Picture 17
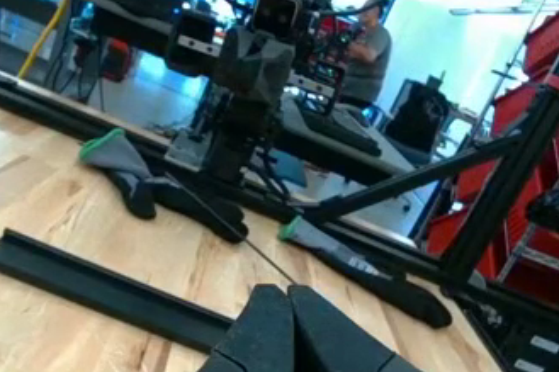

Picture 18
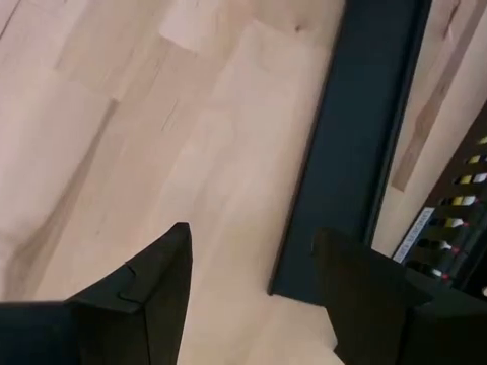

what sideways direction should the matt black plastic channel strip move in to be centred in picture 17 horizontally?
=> right
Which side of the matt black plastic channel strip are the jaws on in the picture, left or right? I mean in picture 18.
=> left
